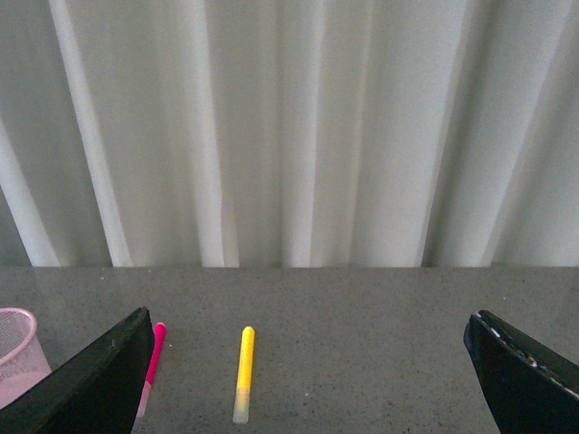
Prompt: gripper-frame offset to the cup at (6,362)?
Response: In the end effector's own frame, reaching the cup at (6,362) takes a move of 0.246 m to the left, 0.198 m down and 0.159 m forward.

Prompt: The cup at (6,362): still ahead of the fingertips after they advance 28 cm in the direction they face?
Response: no

